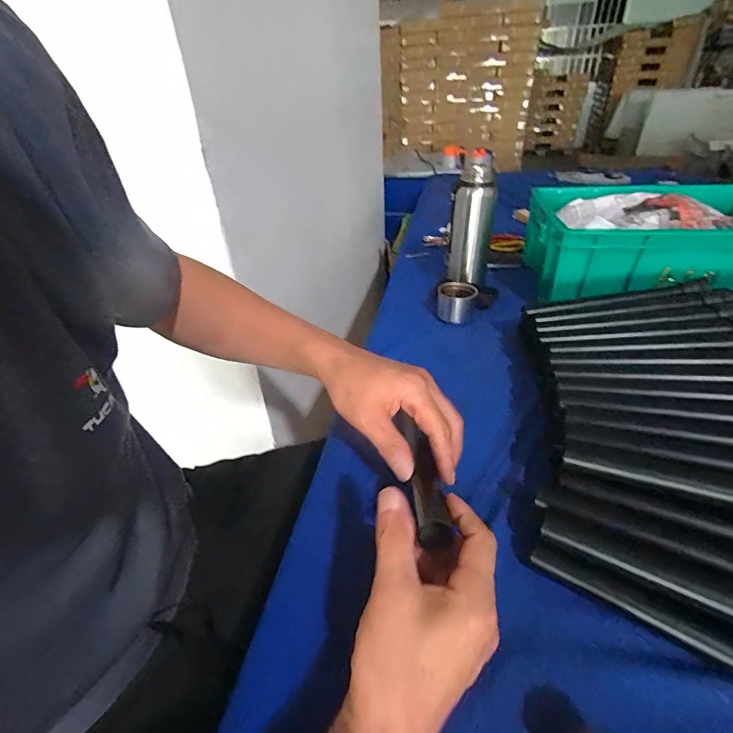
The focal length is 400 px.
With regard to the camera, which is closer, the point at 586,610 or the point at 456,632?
the point at 456,632

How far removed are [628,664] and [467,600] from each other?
0.145 meters

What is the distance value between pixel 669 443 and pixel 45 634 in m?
0.468

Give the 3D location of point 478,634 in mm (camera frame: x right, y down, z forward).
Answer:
(60, 144, 214)

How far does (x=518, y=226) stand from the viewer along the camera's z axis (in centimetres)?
109.6

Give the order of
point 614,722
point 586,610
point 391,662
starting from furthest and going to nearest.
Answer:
point 586,610
point 614,722
point 391,662

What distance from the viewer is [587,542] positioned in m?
0.305

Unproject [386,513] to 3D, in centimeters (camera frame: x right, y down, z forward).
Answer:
(1.3, 9.3, 25.2)

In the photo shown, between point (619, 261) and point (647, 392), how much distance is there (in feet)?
0.963

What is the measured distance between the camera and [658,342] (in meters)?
0.462

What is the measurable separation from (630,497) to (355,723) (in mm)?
264

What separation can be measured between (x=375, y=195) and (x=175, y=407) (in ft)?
4.248

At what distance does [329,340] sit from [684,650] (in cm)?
34.5

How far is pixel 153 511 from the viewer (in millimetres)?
344

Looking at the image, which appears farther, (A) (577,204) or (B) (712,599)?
(A) (577,204)

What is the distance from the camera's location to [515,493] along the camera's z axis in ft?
1.258

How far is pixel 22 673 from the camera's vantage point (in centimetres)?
21.6

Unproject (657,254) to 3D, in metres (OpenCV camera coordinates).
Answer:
(0.424, -0.163, 0.583)

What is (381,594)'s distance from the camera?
22.2 centimetres

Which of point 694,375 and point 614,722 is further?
point 694,375

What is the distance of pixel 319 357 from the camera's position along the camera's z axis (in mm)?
359

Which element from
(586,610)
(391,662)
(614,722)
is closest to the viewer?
(391,662)

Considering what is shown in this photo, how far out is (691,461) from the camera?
1.065 ft
